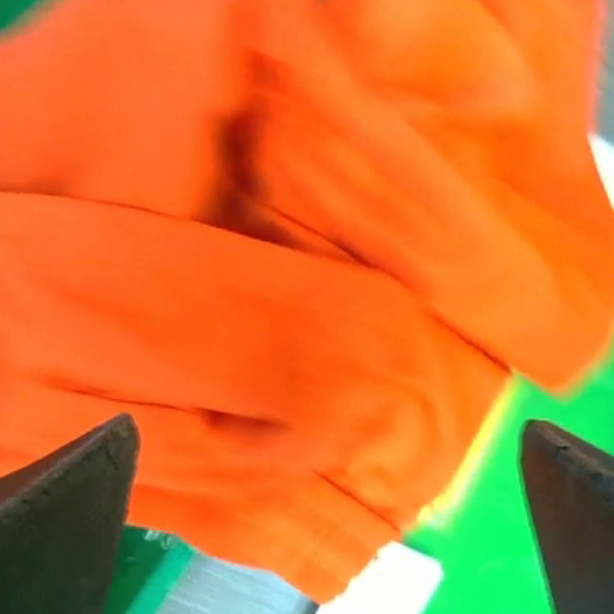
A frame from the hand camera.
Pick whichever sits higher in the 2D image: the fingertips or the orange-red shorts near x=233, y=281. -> the orange-red shorts near x=233, y=281
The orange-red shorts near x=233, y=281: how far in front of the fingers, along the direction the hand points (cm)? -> 8.8
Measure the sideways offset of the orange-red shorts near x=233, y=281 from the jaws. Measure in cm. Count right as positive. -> -3.8
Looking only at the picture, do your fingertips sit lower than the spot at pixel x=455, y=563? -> no
